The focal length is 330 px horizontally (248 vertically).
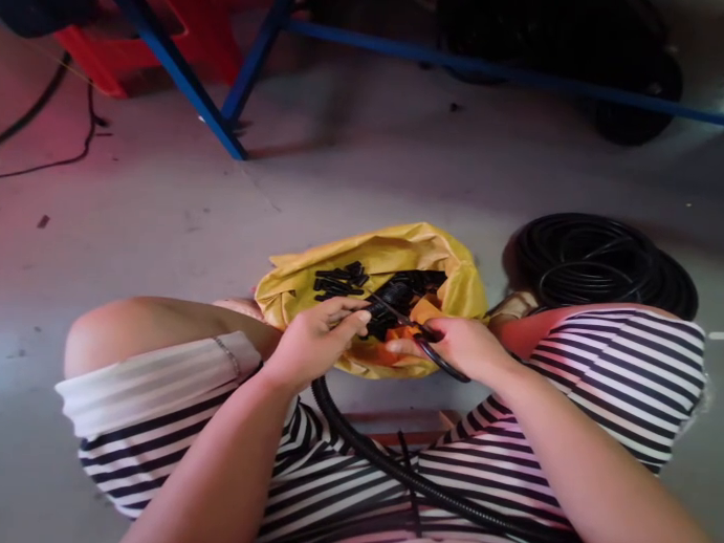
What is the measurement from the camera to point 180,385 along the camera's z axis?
0.984ft

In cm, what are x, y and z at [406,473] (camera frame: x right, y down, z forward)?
(4.1, 25.0, 28.7)

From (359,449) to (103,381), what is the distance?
0.230 metres

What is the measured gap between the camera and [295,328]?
1.060ft

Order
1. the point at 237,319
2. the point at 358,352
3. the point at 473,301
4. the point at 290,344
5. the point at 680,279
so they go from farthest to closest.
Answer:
1. the point at 680,279
2. the point at 473,301
3. the point at 358,352
4. the point at 237,319
5. the point at 290,344

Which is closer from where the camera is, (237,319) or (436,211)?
(237,319)

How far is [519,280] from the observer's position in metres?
0.799

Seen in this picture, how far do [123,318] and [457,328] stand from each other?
31.8cm

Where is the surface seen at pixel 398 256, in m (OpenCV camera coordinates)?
(0.081, -0.041, 0.731)

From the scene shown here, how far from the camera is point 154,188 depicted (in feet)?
3.118

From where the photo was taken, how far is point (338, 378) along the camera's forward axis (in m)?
0.813

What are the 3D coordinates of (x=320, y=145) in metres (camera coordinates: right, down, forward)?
(-0.106, -0.445, 0.964)

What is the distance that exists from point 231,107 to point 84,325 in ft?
2.501

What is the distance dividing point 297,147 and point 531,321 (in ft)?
2.733

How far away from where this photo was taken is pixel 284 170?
3.116ft

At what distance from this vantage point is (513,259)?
82.2 cm

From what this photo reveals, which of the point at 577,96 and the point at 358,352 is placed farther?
the point at 577,96

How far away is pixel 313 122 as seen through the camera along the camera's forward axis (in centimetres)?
97.3

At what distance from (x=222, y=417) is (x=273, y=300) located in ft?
1.382

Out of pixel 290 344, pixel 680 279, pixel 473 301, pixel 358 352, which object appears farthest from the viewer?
pixel 680 279

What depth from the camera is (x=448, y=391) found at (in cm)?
76.4

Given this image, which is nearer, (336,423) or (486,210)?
(336,423)

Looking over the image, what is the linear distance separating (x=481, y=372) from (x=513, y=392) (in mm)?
37
